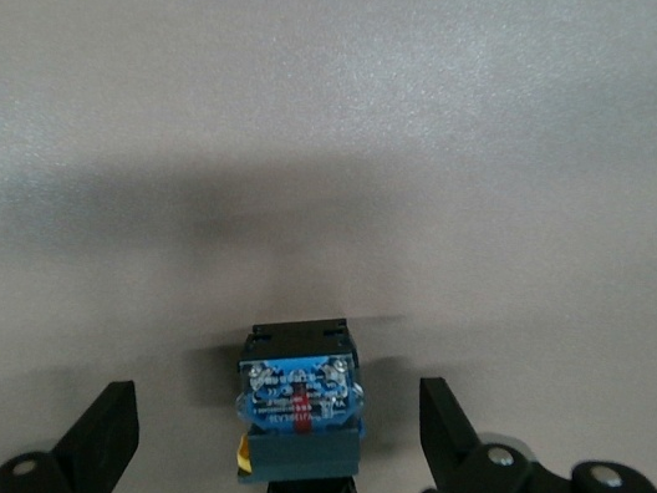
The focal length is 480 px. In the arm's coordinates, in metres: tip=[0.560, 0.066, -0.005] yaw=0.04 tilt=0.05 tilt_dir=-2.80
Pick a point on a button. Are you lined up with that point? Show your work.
Button: pixel (298, 401)
Going straight down, the gripper lands at: (278, 387)
Error right in the image ≈ 0.010 m
Error up in the image ≈ 0.014 m, after correcting for the viewing angle (in raw pixels, the point is below the landing spot)
Image right, in the arm's axes = (cos(yaw), sin(yaw)) = (cos(0.04), sin(0.04)) = (0.999, 0.040)
Image up, in the arm's axes = (-sin(yaw), cos(yaw)) = (-0.040, 0.999)
Move = error right × image right + error up × image up = 0.010 × (0.999, 0.040) + 0.014 × (-0.040, 0.999) = (0.009, 0.014) m
Target = tip + move = (0.560, 0.066) + (0.009, 0.014) = (0.569, 0.080) m
Length of the move = √(0.009² + 0.014²) = 0.017 m
Lined up (within 0.02 m)? 0.017 < 0.02, so yes
